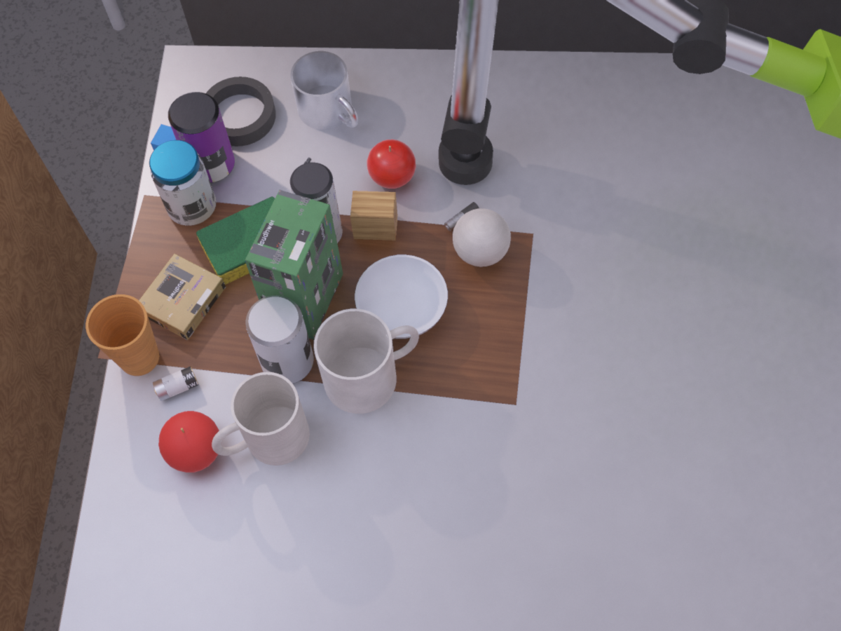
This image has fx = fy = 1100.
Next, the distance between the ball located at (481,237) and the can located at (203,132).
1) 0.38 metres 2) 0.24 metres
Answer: 1)
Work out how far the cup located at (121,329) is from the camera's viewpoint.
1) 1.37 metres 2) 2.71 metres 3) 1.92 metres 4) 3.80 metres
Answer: 1)
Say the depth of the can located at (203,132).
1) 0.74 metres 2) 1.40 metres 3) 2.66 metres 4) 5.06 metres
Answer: 2)
